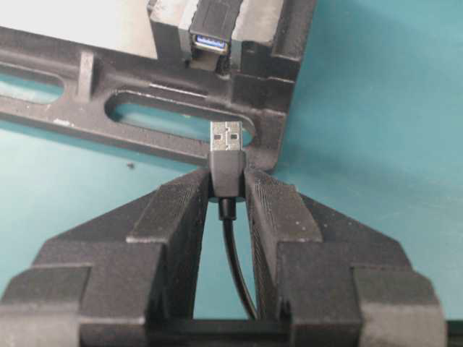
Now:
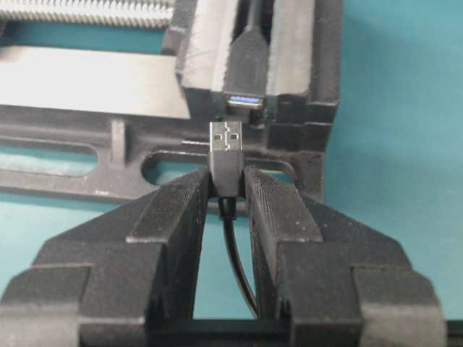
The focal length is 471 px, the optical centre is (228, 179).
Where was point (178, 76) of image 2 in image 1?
[148, 11]
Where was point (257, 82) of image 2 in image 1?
[224, 26]
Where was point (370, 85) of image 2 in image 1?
[346, 59]
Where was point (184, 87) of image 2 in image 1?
[152, 21]
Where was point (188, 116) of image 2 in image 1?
[155, 56]
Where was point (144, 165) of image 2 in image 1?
[108, 103]
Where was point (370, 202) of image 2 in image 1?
[325, 169]
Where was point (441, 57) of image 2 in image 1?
[421, 42]
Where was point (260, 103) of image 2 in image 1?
[224, 49]
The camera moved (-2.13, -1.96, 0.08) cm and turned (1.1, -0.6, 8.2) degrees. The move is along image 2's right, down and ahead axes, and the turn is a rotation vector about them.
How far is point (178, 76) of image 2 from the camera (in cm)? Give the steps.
Match in image 1: (148, 11)
Lens distortion: small
Corrected for the turn = (148, 11) rotated by (-1.1, 0.6, -8.2) degrees = (131, 34)
Shift in x = 131 - 178 = -47 px
Pixels from centre = 131 - 228 = -97 px
Depth = (focal length · move right - pixels from centre · move ahead) / shift = (471 · (-2.13) - (-97) · 0.08) / (-47) = (-1003.23 - (-7.76)) / (-47) = -995.47 / (-47) = 21.2 cm
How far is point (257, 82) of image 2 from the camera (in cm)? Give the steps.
Match in image 1: (224, 26)
Lens distortion: small
Corrected for the turn = (224, 26) rotated by (-1.1, 0.6, -8.2) degrees = (208, 38)
Shift in x = 208 - 257 = -49 px
Pixels from centre = 208 - 228 = -20 px
Depth = (focal length · move right - pixels from centre · move ahead) / shift = (471 · (-2.13) - (-20) · 0.08) / (-49) = (-1003.23 - (-1.6)) / (-49) = -1001.63 / (-49) = 20.4 cm
